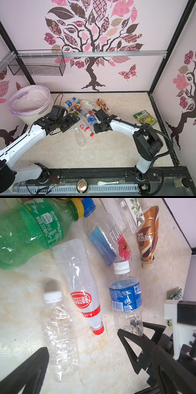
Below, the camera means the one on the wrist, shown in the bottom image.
Q: how much further does the gripper need to advance to be level with the green bottle at 17,231
A. 7 cm B. 3 cm C. 5 cm D. 9 cm
A: D
Q: Looking at the image, is the green bottle at 17,231 situated on the gripper's left or right?
A. left B. right
A: A
Q: In the wrist camera image, does the gripper need to move up or down to point straight at the green bottle at 17,231?
A. up B. down
A: A
